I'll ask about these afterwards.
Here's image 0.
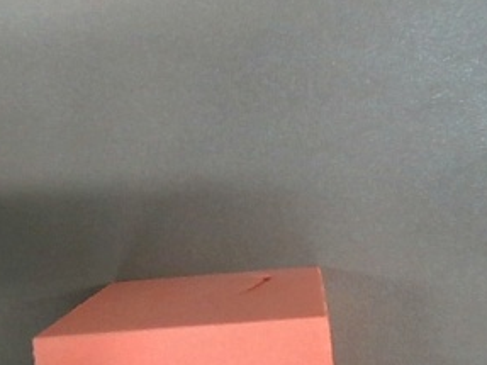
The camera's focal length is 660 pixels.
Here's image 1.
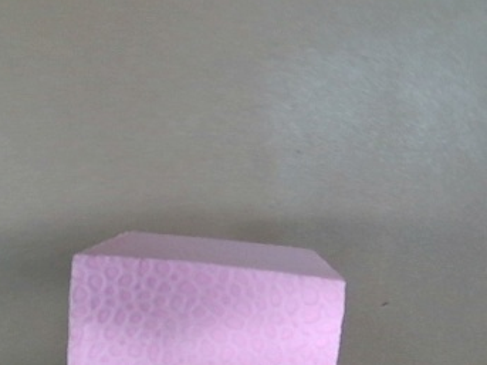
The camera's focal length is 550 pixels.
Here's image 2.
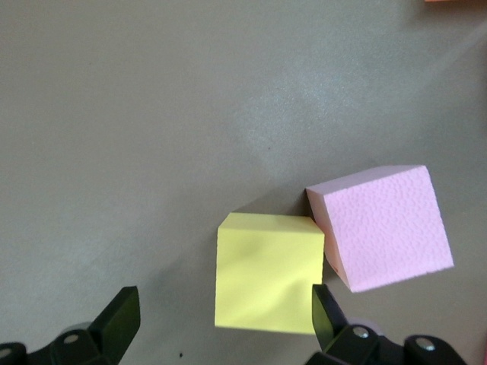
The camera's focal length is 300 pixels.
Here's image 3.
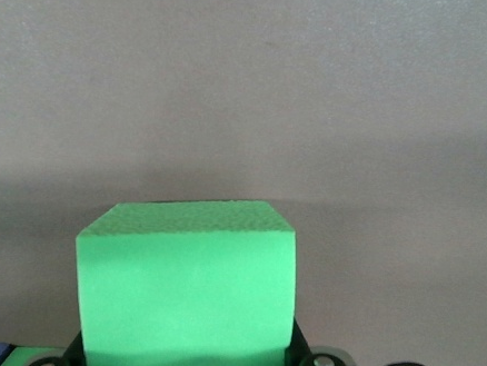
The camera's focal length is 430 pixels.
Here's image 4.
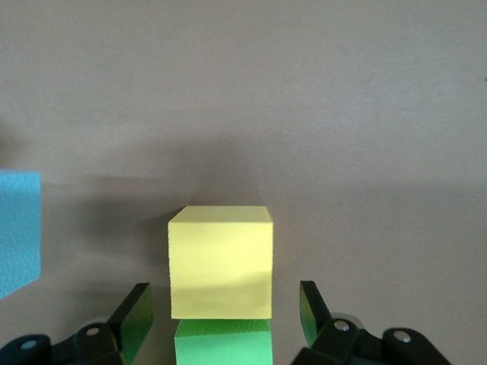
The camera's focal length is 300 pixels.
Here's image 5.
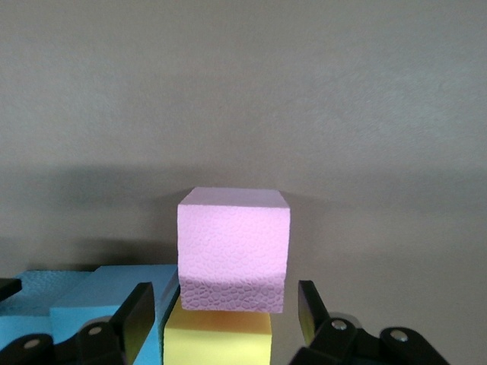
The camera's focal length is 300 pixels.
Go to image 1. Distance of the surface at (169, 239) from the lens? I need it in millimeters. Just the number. 166
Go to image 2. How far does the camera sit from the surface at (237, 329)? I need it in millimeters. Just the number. 237
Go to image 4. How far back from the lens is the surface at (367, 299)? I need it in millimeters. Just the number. 243
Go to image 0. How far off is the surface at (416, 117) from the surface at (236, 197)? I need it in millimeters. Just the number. 57
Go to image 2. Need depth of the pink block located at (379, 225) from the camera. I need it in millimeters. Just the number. 166
